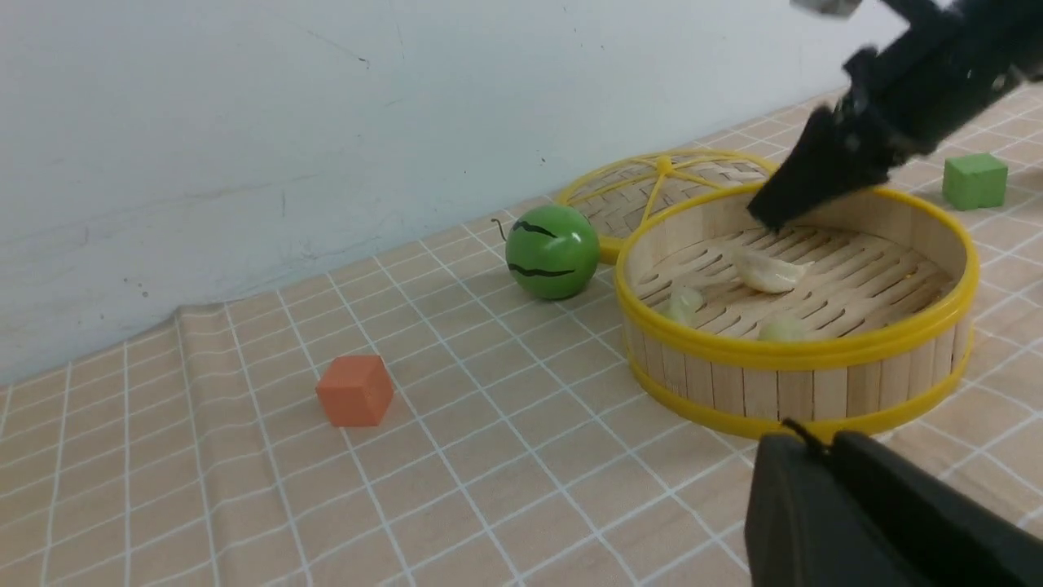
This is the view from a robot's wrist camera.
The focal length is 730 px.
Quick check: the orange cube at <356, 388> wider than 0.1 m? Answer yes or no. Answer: no
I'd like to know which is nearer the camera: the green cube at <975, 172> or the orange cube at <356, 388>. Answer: the orange cube
